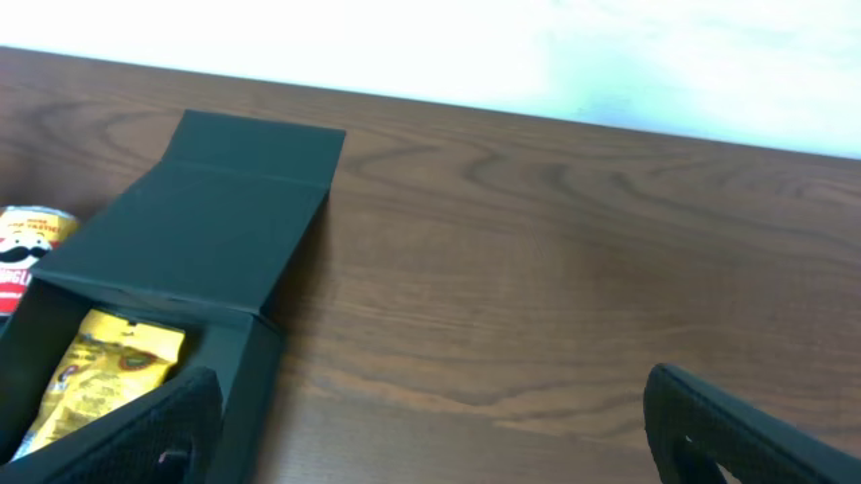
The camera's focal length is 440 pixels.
how far sideways is the box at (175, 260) from the tool tip
22.3 centimetres left

The box — how far ahead of the fingertips along the approach axis?
~26.8 centimetres

